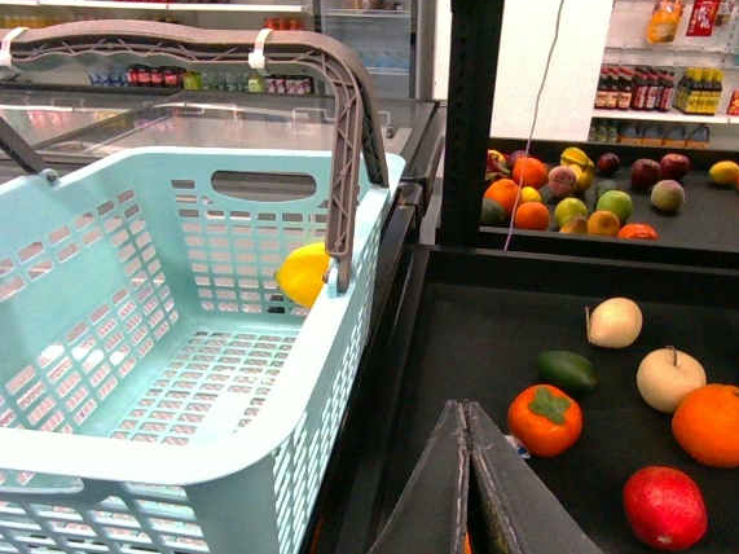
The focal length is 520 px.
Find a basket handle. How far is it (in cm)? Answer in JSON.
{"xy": [308, 52], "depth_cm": 26.0}
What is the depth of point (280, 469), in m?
0.23
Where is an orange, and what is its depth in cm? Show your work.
Location: (717, 420)
Opposite edges: (718, 385), (718, 466)
Apparent size = 466 - 385 = 81 px
Real size: about 9.2 cm
Distance from the camera = focal length * real size / apparent size = 520 * 9.2 / 81 = 59.1 cm
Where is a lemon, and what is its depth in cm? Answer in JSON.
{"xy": [300, 275], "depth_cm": 46.6}
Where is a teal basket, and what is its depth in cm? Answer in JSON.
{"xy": [174, 395], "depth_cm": 46.4}
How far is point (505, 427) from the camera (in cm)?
64.1
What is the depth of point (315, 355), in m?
0.22
